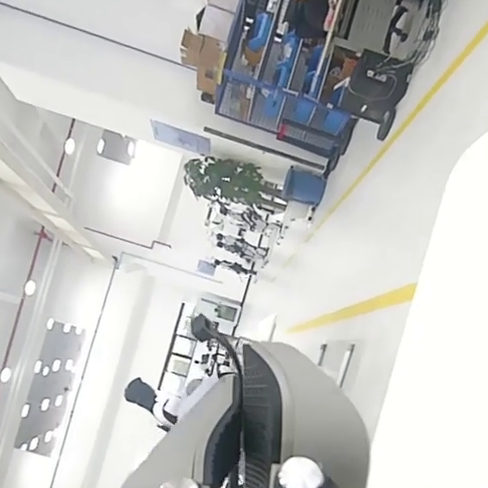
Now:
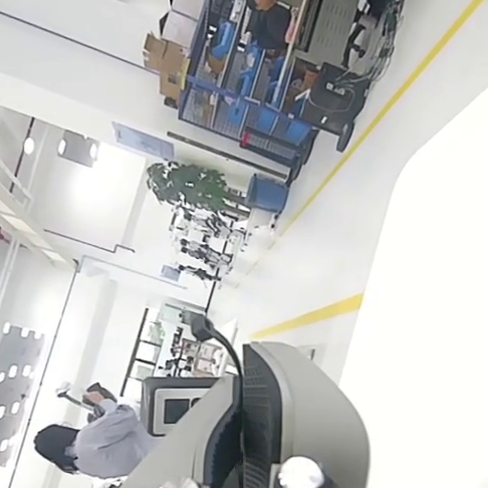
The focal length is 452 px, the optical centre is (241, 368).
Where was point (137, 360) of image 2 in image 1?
[173, 355]
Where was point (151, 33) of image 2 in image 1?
[188, 29]
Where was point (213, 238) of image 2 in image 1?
[249, 232]
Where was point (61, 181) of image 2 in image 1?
[100, 179]
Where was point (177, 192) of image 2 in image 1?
[213, 187]
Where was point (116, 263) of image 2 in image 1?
[154, 259]
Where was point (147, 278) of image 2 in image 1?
[183, 273]
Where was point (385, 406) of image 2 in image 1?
[438, 407]
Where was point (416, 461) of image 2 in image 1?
[474, 465]
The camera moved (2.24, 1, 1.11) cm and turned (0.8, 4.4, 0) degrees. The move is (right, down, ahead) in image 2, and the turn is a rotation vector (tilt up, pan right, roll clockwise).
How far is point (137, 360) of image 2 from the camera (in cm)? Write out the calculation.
Same point in image 1: (173, 355)
Lens distortion: small
Without the rotation = (173, 355) rotated by (-0.8, -4.4, 0) degrees = (137, 361)
Shift in y = 361 - 360 = 1 px, too small to triangulate
Depth ~ 704.9 cm
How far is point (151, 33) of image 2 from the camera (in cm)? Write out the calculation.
Same point in image 1: (188, 29)
Lens distortion: small
Without the rotation = (188, 29) rotated by (-0.8, -4.4, 0) degrees = (153, 35)
Shift in x = 153 - 151 = 2 px, too small to triangulate
Depth ~ 449.3 cm
